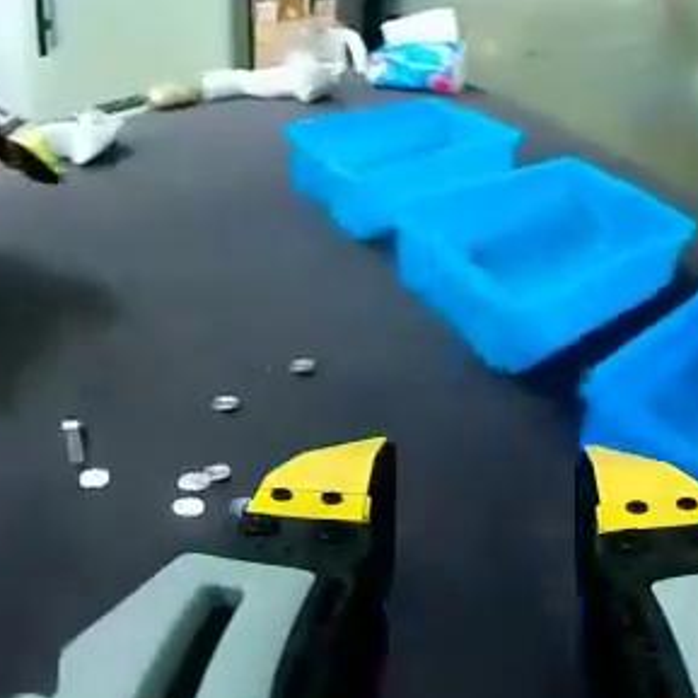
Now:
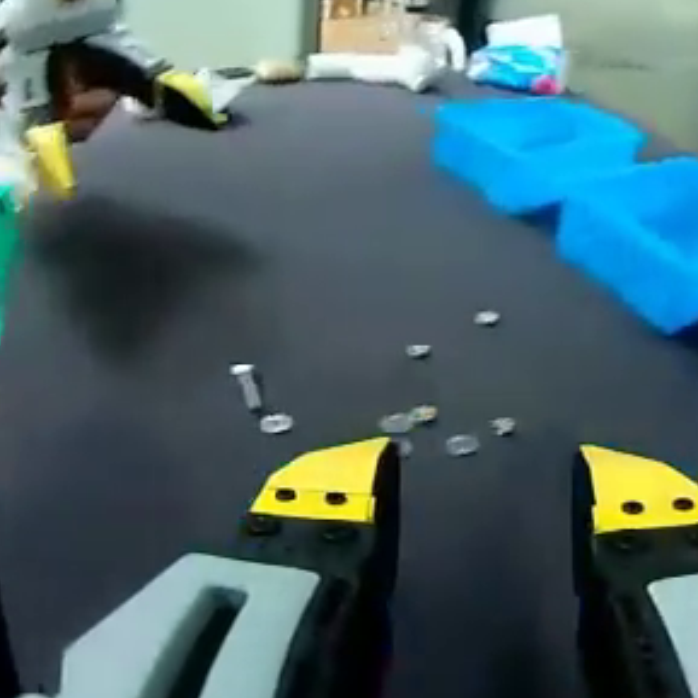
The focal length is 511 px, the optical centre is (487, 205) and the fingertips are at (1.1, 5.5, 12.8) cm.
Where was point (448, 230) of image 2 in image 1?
[292, 262]
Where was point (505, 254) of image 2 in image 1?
[345, 287]
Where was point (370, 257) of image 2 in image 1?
[210, 298]
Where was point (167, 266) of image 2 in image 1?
[35, 318]
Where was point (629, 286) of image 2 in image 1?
[465, 322]
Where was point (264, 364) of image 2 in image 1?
[94, 418]
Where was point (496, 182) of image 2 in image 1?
[342, 206]
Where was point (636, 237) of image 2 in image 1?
[459, 273]
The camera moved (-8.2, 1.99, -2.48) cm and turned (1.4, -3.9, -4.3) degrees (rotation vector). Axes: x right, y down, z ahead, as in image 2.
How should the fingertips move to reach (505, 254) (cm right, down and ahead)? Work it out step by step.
In image 1: (345, 287)
Lens distortion: small
Without the rotation = (345, 287) rotated by (-1.4, 3.9, 4.3) degrees = (375, 289)
Parallax in x = 375 − 505 = -130 px
Pixels from centre = 375 − 487 = -112 px
Depth = (focal length × move right − pixels from centre × move ahead) / parallax = (511 × (-8.2) − (-112) × (-2.48)) / (-130) = (-4190.2 − 277.76) / (-130) = -4467.96 / (-130) = 34.4 cm
Right of the camera = (x − centre x) × depth / focal length = (505 − 487) × 34.4 / 511 = 1.2 cm
Down from the camera = (y − centre y) × depth / focal length = (254 − 205) × 34.4 / 511 = 3.3 cm
Offset = (right, down, depth) − fingertips = (1.2, 3.3, 34.4) − (1.1, 5.5, 12.8) = (0.1, -2.2, 21.6) cm
Between the fingers? no
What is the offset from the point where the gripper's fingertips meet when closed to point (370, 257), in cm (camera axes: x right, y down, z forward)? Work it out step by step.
In image 1: (210, 298)
Lens distortion: too large to triangulate
Estimated depth ≈ 30.9 cm
Right of the camera = (x − centre x) × depth / focal length = (370 − 487) × 30.9 / 511 = -7.1 cm
Down from the camera = (y − centre y) × depth / focal length = (257 − 205) × 30.9 / 511 = 3.1 cm
Offset = (right, down, depth) − fingertips = (-7.1, 3.1, 30.9) − (1.1, 5.5, 12.8) = (-8.2, -2.4, 18.1) cm
Between the fingers? no
